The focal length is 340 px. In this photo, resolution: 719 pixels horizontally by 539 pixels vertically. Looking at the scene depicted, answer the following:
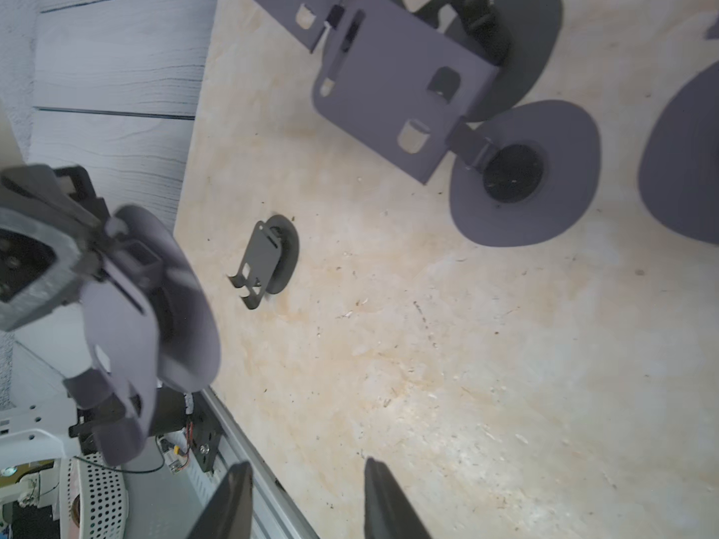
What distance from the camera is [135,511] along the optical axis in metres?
0.586

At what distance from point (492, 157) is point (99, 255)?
0.227m

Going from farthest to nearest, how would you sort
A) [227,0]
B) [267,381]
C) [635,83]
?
[227,0] > [267,381] > [635,83]

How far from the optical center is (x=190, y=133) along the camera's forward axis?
61.8 centimetres

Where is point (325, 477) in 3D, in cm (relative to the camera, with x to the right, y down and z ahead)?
(-3.4, 18.0, 30.4)

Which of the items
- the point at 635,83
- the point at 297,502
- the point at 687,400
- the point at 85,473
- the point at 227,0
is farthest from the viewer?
the point at 85,473

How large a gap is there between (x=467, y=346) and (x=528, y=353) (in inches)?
1.42

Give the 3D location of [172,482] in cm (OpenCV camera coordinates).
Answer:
(-30.6, 32.4, 49.5)

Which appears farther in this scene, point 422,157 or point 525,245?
point 525,245

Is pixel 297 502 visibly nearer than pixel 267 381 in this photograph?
Yes

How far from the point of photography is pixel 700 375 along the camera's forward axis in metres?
0.175

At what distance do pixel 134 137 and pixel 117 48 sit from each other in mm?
127

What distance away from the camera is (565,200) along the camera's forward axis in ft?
0.697

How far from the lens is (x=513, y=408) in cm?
21.8

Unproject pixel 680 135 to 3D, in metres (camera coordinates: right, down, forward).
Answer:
(0.149, -0.059, 0.187)

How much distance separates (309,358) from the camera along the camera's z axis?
329 mm

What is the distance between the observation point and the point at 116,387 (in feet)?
0.433

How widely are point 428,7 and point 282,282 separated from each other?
0.253 metres

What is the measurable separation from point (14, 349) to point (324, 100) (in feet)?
2.325

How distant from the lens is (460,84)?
0.177 meters

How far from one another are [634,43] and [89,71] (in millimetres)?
668

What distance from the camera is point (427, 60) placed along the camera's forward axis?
17.7cm

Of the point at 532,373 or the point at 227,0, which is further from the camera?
the point at 227,0
